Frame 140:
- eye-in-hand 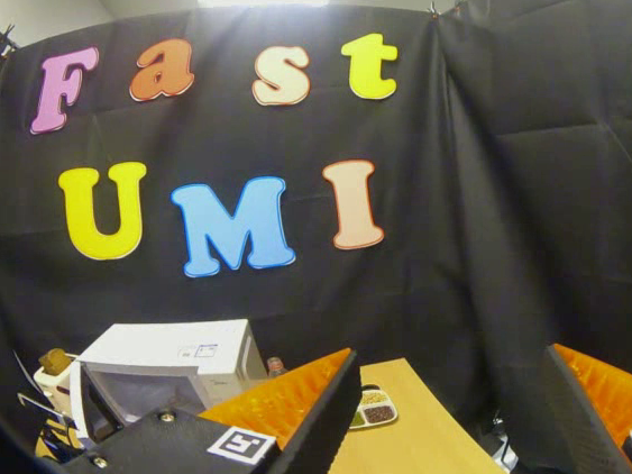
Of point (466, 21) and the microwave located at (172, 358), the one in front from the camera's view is the microwave located at (172, 358).
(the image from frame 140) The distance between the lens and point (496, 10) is 805 mm.
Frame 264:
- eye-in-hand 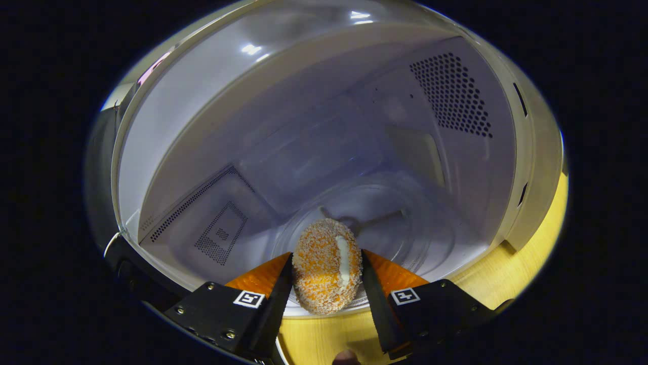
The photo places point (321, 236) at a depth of 124 mm.
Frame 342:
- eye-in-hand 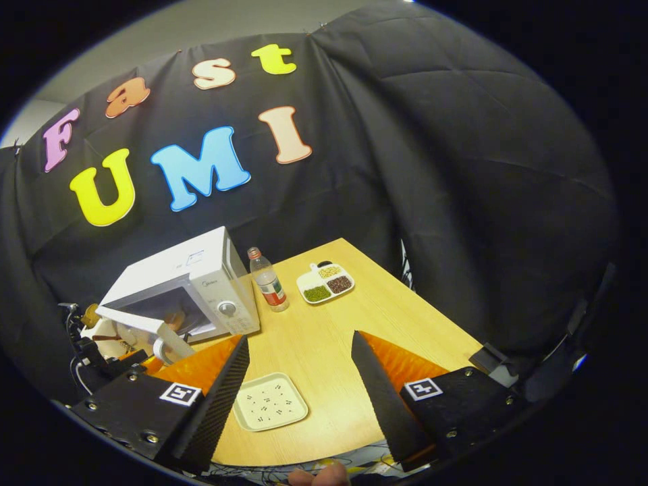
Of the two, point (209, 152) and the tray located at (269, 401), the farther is point (209, 152).
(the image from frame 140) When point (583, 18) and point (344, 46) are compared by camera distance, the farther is point (344, 46).
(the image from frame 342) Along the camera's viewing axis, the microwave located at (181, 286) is 429 mm out.
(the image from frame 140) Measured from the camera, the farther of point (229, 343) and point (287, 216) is point (287, 216).
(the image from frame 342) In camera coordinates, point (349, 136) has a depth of 838 mm.
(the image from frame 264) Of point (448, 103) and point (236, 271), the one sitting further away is point (236, 271).
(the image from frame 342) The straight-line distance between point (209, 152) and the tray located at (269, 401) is 907 mm.
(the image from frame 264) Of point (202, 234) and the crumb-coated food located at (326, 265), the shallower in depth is the crumb-coated food located at (326, 265).
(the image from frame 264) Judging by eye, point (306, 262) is 111 mm from the camera.
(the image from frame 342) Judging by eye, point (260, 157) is 760 mm from the camera.
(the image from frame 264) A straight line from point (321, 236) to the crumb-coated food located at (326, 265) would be 28 mm long.
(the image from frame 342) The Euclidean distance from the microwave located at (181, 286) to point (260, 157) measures 613 mm.
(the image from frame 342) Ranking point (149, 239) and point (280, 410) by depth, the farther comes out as point (149, 239).
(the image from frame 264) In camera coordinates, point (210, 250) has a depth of 167 mm.
